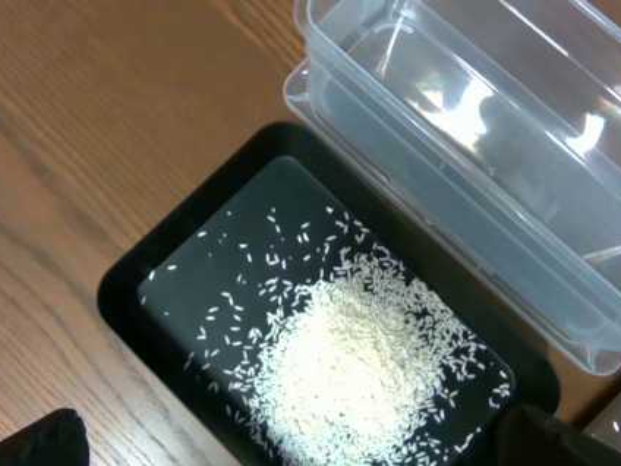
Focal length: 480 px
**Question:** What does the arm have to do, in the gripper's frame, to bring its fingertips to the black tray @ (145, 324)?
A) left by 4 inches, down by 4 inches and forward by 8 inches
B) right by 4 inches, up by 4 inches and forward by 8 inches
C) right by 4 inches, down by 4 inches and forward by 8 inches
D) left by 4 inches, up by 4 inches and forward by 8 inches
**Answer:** A

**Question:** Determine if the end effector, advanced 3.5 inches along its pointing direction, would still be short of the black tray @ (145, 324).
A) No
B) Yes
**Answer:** B

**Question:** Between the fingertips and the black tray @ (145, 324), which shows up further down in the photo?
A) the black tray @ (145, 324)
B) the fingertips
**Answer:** B

